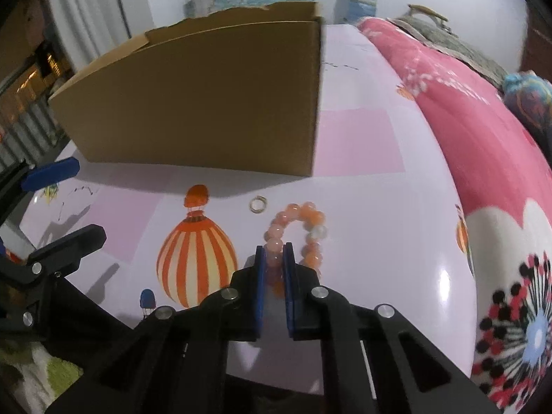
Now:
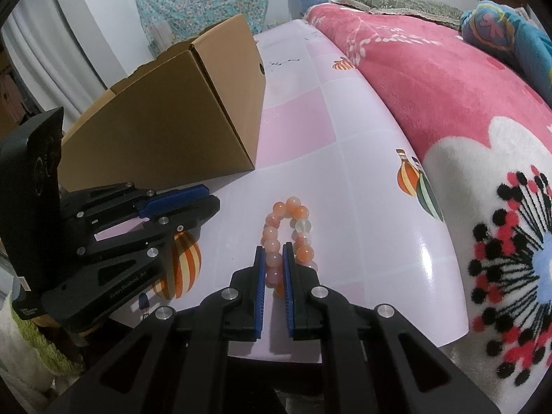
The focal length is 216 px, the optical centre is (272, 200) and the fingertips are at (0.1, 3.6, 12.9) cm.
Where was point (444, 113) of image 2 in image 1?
[494, 182]
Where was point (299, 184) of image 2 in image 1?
[352, 203]
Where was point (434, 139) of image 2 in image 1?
[482, 204]
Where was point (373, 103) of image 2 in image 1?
[433, 146]
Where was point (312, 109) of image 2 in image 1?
[375, 129]
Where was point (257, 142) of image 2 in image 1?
[314, 146]
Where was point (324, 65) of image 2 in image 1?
[387, 87]
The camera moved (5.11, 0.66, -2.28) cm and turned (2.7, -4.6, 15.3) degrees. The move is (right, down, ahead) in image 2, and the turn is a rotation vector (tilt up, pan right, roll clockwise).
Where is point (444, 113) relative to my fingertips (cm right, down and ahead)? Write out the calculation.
Match in image 1: (494, 182)
Lens distortion: too large to triangulate
Depth by eye ≈ 11.3 cm
Right of the camera ≈ 12.9 cm
Down from the camera ≈ -6.5 cm
From the fingertips = (right, down, depth) - fingertips = (12.9, -6.5, 11.3) - (0.1, 3.6, 12.9) = (12.8, -10.1, -1.6) cm
Between the fingers? no
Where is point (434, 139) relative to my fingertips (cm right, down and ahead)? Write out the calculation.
Match in image 1: (482, 204)
Lens distortion: too large to triangulate
Depth by eye ≈ 11.6 cm
Right of the camera ≈ 11.5 cm
Down from the camera ≈ -4.3 cm
From the fingertips = (right, down, depth) - fingertips = (11.5, -4.3, 11.6) - (0.1, 3.6, 12.9) = (11.4, -7.9, -1.3) cm
Between the fingers? no
